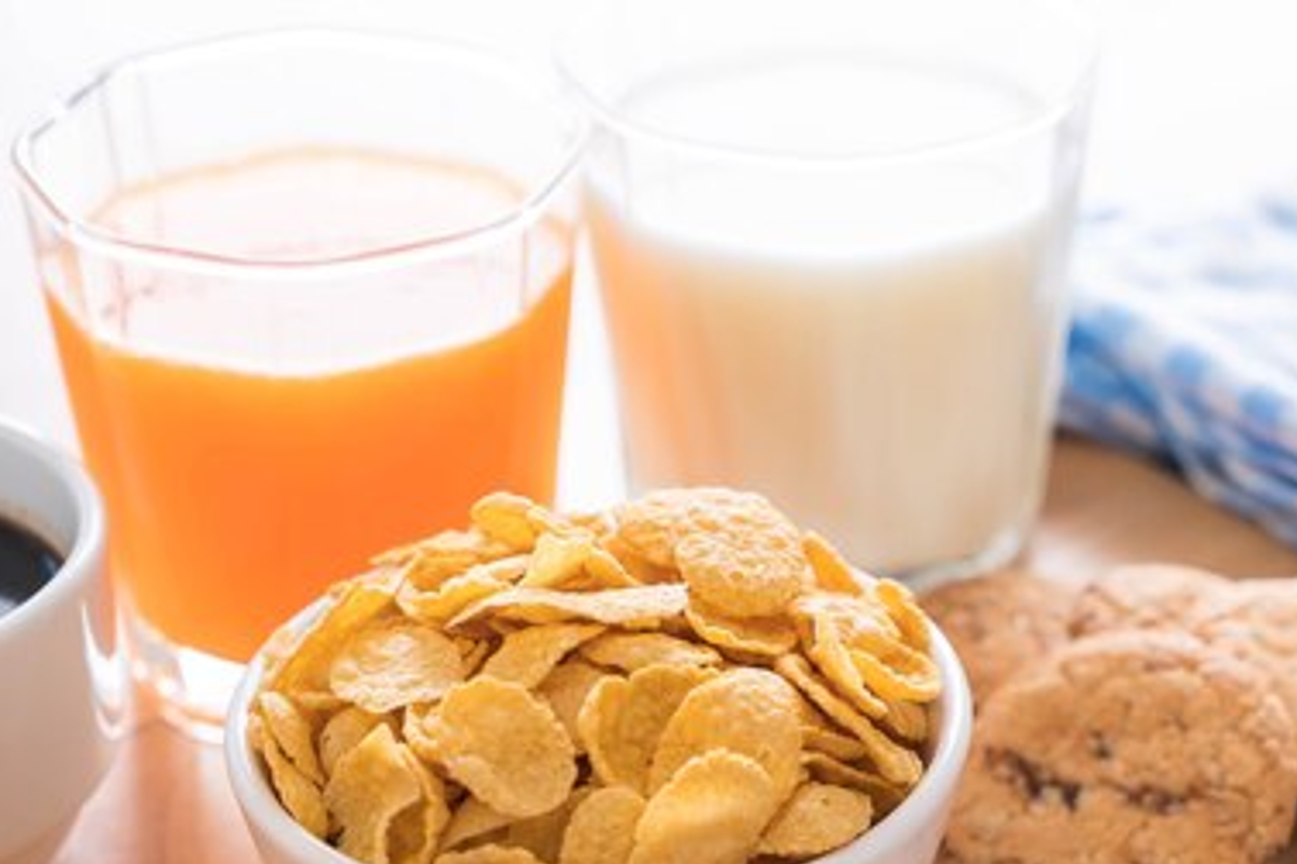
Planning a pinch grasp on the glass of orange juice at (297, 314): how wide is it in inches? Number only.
3.7
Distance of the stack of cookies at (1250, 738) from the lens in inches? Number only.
27.1
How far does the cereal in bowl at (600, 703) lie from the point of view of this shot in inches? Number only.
24.4
